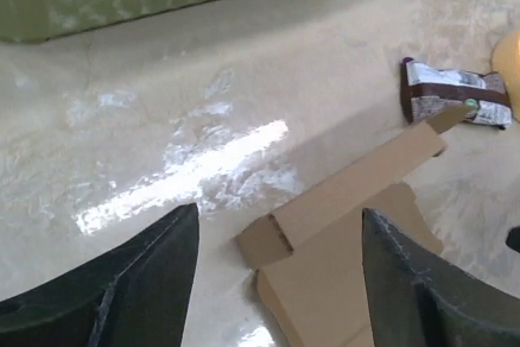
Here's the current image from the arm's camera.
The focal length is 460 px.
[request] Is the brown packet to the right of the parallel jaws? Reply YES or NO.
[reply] YES
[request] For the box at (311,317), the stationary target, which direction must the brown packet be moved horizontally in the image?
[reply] left
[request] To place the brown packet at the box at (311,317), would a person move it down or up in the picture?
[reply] down
